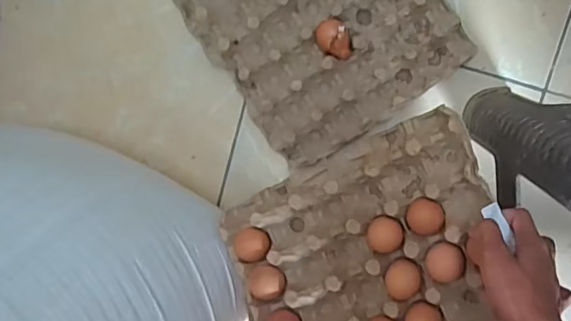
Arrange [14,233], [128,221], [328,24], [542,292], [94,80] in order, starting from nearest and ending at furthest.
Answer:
[542,292] < [14,233] < [128,221] < [328,24] < [94,80]

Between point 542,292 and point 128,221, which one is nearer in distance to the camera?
point 542,292

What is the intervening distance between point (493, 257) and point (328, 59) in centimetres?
34.5

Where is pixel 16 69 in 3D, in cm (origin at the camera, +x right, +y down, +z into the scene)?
(-38.1, -13.5, 78.3)

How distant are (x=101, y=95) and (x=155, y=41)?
111 millimetres

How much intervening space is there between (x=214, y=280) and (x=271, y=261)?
6.5 cm

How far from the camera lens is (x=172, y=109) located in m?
0.772

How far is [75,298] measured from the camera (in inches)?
17.51

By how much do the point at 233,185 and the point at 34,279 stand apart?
349mm

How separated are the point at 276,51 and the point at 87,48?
28.5 centimetres

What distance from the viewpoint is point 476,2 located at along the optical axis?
66.3 centimetres

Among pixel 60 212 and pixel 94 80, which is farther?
pixel 94 80

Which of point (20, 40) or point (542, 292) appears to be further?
point (20, 40)

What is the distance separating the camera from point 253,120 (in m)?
0.724

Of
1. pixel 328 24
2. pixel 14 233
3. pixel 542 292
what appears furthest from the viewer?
pixel 328 24

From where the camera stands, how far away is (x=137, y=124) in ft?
2.555

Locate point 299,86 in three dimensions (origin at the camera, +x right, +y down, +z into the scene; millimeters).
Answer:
(21, -100, 676)

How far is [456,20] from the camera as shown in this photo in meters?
0.646

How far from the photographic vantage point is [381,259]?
559 millimetres

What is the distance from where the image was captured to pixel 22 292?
423mm

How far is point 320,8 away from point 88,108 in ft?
1.208

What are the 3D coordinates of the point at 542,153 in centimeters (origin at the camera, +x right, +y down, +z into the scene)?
(24.6, -0.7, 45.7)

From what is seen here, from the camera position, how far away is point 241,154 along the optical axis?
2.472 ft
